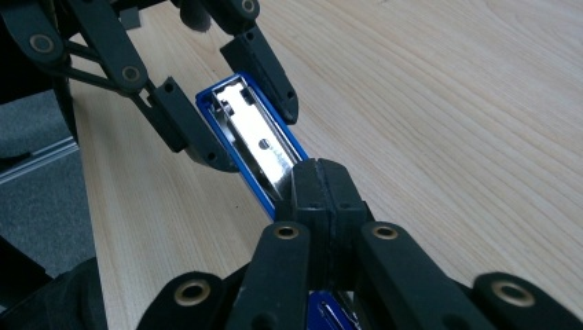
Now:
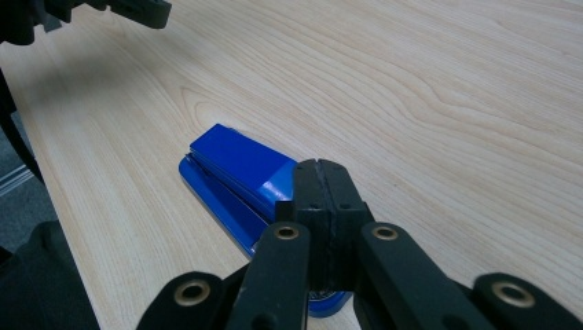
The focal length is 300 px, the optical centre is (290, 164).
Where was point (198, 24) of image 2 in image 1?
[309, 53]
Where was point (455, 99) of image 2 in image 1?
out of view
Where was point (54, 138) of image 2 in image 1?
[116, 189]
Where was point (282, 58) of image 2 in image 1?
[435, 133]
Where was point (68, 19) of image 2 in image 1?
moved
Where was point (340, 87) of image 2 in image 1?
[538, 206]
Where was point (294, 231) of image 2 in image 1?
on the gripper
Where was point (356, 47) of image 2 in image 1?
[552, 138]
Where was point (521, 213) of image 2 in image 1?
out of view
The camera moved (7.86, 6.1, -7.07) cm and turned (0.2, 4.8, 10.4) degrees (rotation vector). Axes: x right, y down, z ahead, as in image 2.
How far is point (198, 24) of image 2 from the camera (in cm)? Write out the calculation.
In image 1: (309, 53)
Lens distortion: small
With the camera's turn undone = (309, 53) rotated by (-0.2, -4.8, -10.4) degrees = (264, 55)
Shift in x = 264 - 198 = 66 px
Pixels from centre = 264 - 290 = -26 px
Depth = (focal length * move right - pixels from centre * move ahead) / shift = (300 * 7.86 - (-26) * (-7.07)) / 66 = (2358 - 183.82) / 66 = 2174.18 / 66 = 32.9 cm
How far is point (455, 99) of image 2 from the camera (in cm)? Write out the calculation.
In image 1: out of view, so can't triangulate
Depth by eye ≈ 20.9 cm
